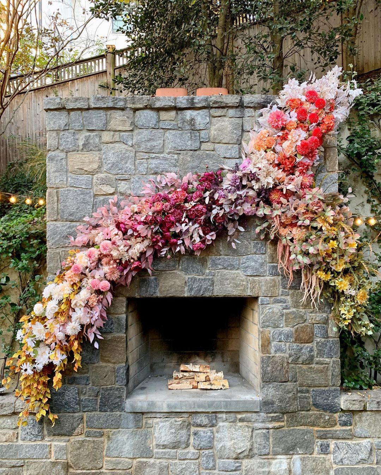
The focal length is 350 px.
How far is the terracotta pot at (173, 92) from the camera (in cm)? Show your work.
Endpoints: (155, 92), (187, 92)
Physical size ≈ 27.6 cm
Apparent size = 187 - 155 = 32 px
Distance from the camera = focal length * physical size / apparent size = 350 * 27.6 / 32 = 301.9 cm
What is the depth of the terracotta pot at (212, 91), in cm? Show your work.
Endpoints: (196, 91), (228, 91)
Physical size ≈ 27.6 cm
Apparent size = 228 - 196 = 32 px
Distance from the camera = focal length * physical size / apparent size = 350 * 27.6 / 32 = 301.9 cm
